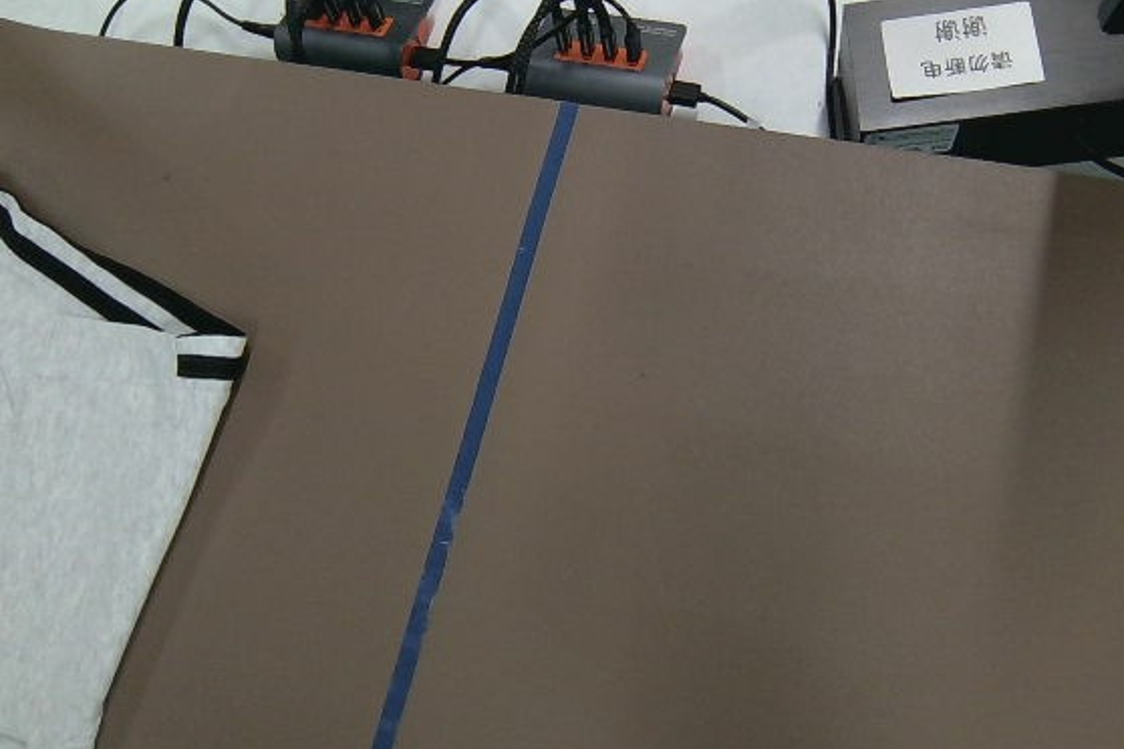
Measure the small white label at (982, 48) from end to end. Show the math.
Physical size ≈ 7.8 cm
Opposite edges: (888, 62), (1035, 41)
Size in the image = √((1035 − 888)² + (62 − 41)²) = 148 px
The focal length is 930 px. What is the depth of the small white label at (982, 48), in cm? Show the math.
Distance = focal length × physical size ÷ size in the image = 930 × 7.8 ÷ 148 = 49.0 cm
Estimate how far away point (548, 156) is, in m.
0.485
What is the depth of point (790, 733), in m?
0.404
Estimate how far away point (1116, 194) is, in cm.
44.0
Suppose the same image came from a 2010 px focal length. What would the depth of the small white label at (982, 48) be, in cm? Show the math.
Distance = focal length × physical size ÷ size in the image = 2010 × 7.8 ÷ 148 = 105.9 cm
